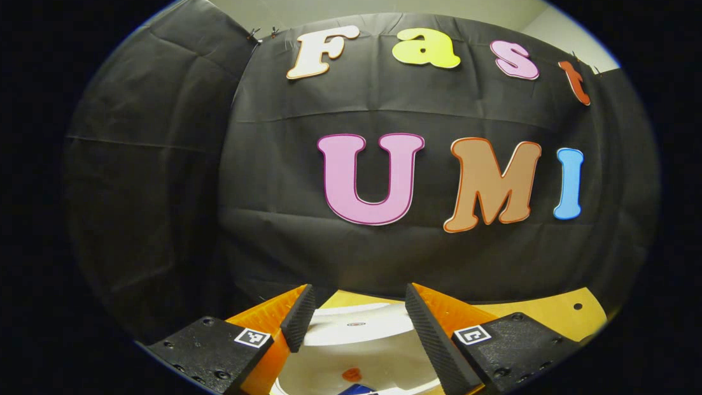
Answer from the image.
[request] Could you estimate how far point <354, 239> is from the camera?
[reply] It's roughly 623 mm from the lens.
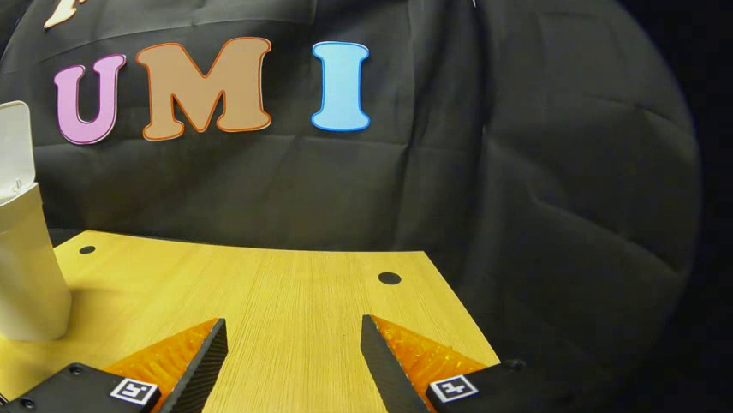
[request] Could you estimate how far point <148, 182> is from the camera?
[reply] It's roughly 630 mm from the lens.
